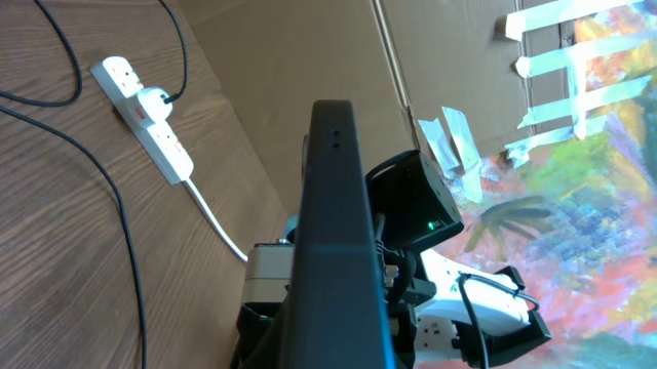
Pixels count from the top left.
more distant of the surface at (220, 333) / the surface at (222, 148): The surface at (222, 148)
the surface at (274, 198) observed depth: 0.994 m
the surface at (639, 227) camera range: 1.075 m
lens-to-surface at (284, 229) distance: 0.992 m
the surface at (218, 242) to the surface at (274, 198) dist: 0.369 m
